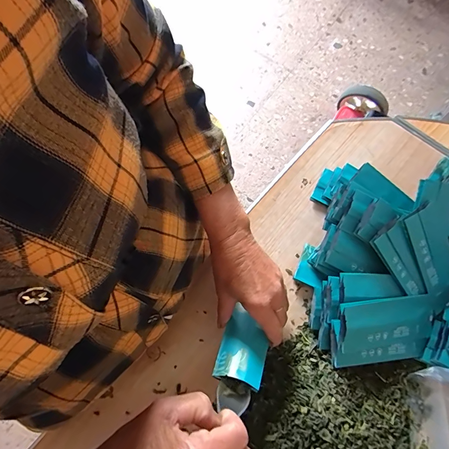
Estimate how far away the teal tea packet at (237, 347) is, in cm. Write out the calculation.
Edges: (239, 303), (218, 379)
Real size: about 8.9 cm
Size in the image = sqrt((239 - 218)^2 + (379 - 303)^2) = 79 px
Focal length: about 320 px
Distance = focal length * real size / size in the image = 320 * 8.9 / 79 = 36.1 cm
